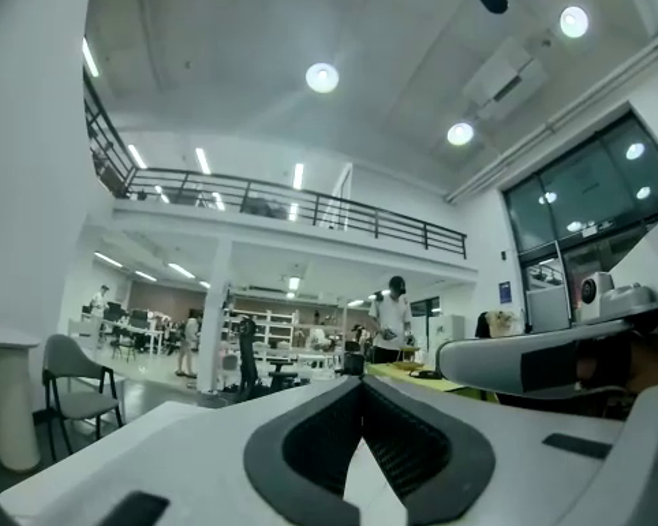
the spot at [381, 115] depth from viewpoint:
384.1 cm
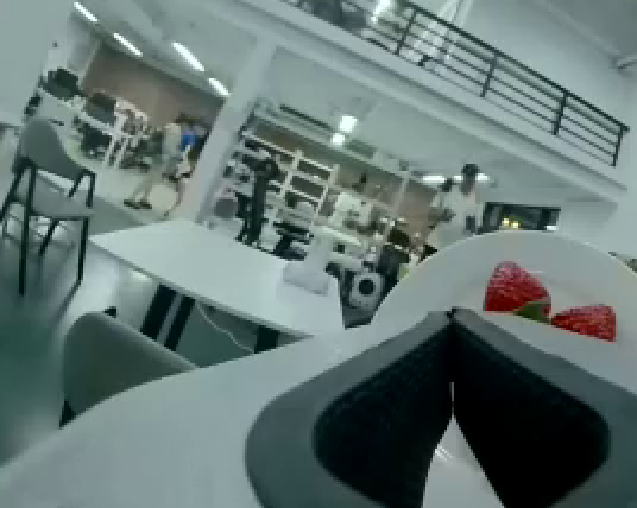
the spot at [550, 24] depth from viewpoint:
374.1 cm
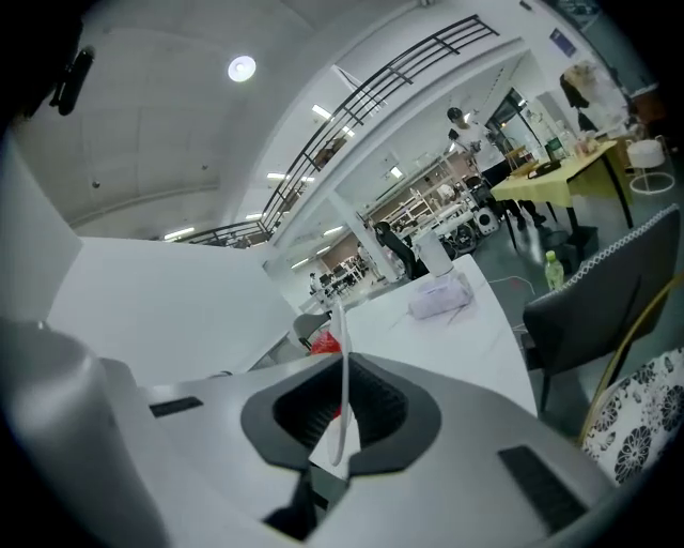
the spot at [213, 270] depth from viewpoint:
167.4 cm
